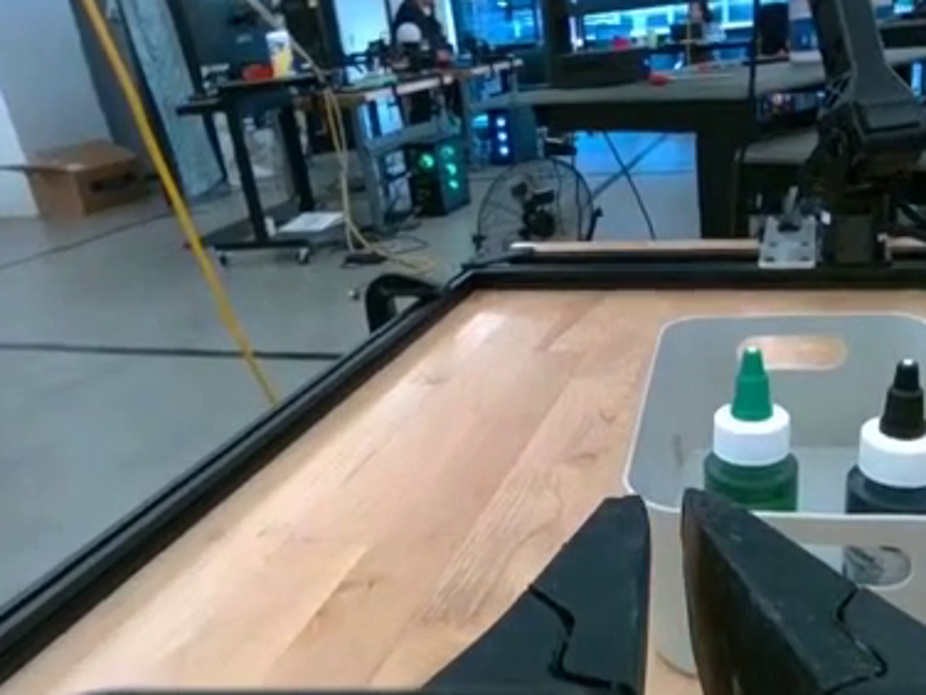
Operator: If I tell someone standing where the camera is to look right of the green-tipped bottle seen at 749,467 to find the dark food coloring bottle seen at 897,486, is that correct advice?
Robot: yes
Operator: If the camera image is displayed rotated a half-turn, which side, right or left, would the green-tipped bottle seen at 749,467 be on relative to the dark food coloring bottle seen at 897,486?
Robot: right
